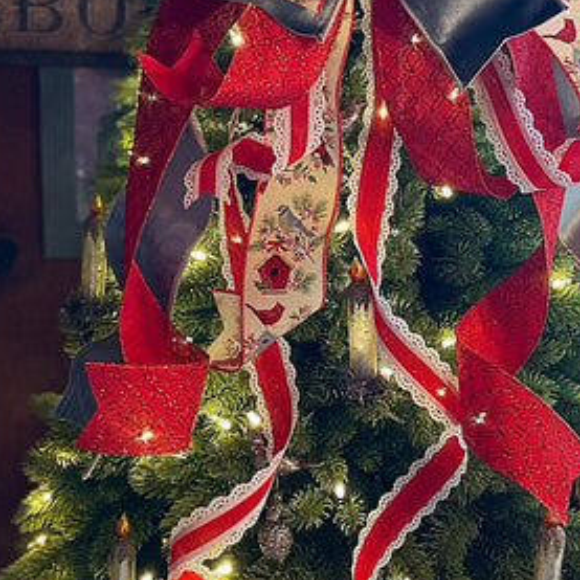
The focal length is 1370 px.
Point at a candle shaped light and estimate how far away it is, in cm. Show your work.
Pixel: (361, 325)
Edge pixels: (357, 258), (365, 382)
Span in the image = √((365 - 357)² + (382 - 258)²) = 124 px
True span ≈ 10.0 cm
Depth = focal length · true span / span in the image = 1370 · 10.0 / 124 = 110.5 cm
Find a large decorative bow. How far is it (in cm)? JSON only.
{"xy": [440, 26], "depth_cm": 100.5}
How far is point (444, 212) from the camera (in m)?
1.197
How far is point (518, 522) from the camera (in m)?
1.174
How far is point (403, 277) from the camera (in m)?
1.152
